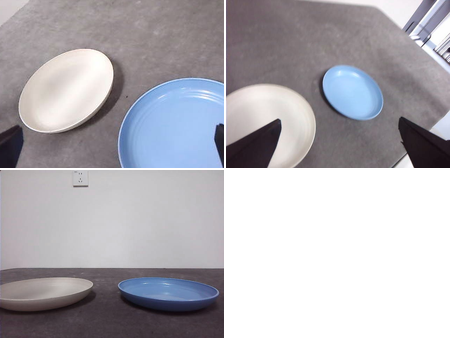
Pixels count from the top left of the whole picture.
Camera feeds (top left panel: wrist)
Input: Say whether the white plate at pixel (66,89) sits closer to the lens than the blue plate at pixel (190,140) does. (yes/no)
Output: No
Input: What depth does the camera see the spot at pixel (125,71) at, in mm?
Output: Approximately 515 mm.
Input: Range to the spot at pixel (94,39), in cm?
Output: Somewhere near 61.4 cm.
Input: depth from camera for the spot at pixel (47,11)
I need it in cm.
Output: It's 77.5 cm away.
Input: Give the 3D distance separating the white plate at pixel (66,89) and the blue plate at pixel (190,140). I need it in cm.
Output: Approximately 27.0 cm.
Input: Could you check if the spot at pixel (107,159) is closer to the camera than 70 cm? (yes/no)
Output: Yes
